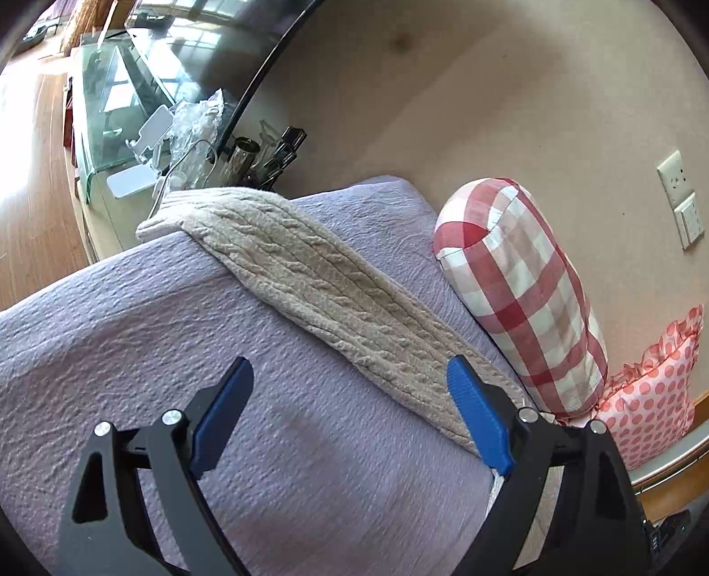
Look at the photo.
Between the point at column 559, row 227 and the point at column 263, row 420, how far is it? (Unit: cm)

52.0 centimetres

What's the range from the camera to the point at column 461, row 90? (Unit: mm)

368 millimetres

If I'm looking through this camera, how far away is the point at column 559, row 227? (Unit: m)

0.384 metres

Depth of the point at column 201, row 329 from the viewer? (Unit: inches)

4.8 inches

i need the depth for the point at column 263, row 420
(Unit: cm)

12.1 centimetres

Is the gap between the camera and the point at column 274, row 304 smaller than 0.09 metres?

No

